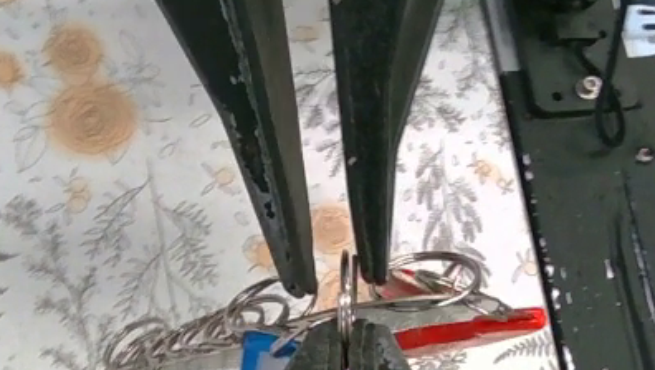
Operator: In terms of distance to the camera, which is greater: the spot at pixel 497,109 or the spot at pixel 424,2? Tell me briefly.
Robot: Farther: the spot at pixel 497,109
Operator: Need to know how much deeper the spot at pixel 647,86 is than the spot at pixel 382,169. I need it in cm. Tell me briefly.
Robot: Depth difference is 31.3 cm.
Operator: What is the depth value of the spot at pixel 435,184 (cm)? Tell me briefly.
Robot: It's roughly 40.7 cm from the lens.
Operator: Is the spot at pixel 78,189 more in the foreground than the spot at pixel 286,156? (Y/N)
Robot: N
